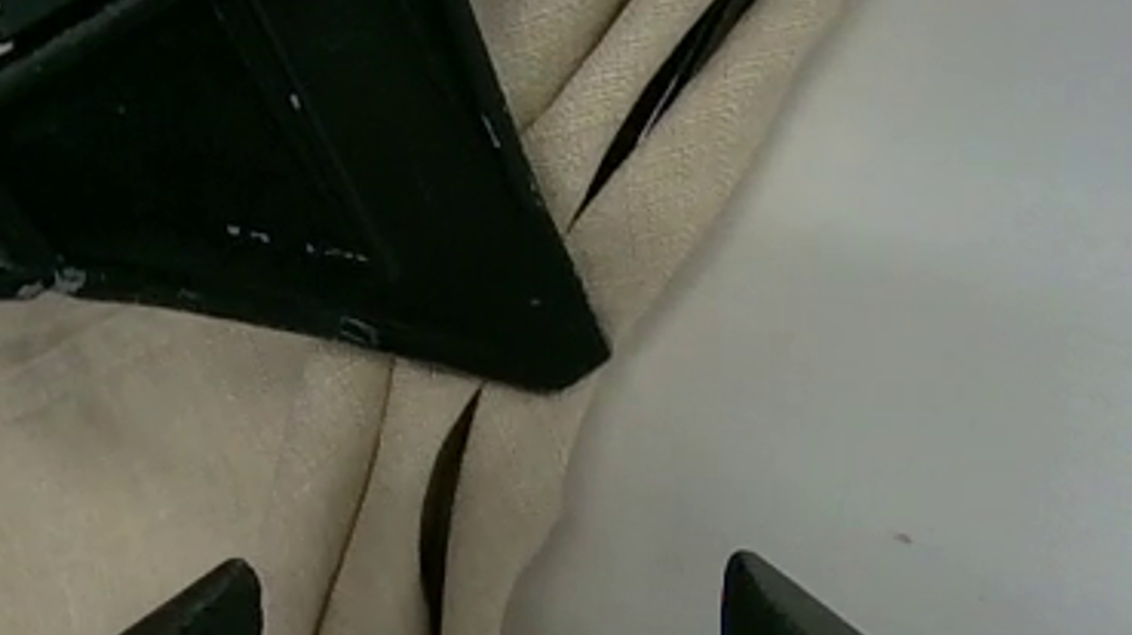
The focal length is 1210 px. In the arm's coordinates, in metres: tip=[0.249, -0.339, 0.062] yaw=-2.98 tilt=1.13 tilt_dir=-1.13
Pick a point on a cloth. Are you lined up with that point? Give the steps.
Cloth: at (29, 467)
Where the gripper would land, going straight down: (642, 598)
Offset right in the picture: about -0.140 m
Offset up in the picture: about 0.031 m
Picture right, in the arm's axes = (cos(yaw), sin(yaw)) = (cos(-2.98), sin(-2.98)) = (-0.987, -0.161)
Picture up, in the arm's axes = (-sin(yaw), cos(yaw)) = (0.161, -0.987)
Move = offset right * picture right + offset up * picture up = -0.140 * (-0.987, -0.161) + 0.031 * (0.161, -0.987) = (0.143, -0.008) m
New position = tip + move = (0.249, -0.339) + (0.143, -0.008) = (0.392, -0.347) m
Distance to move = sqrt(0.143^2 + (-0.008)^2) = 0.143 m
Lined up (within 0.02 m)? 0.143 >= 0.02, so no
